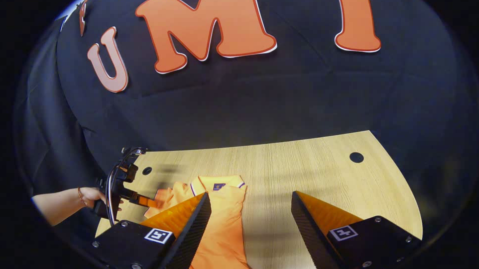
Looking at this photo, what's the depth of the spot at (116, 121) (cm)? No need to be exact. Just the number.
61

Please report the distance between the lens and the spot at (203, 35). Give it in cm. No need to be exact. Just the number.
32

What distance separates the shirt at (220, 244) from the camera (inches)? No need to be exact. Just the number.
11

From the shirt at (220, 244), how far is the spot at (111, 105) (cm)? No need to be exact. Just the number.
74

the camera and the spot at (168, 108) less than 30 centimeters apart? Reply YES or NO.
NO

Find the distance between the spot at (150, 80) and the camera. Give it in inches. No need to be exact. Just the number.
17

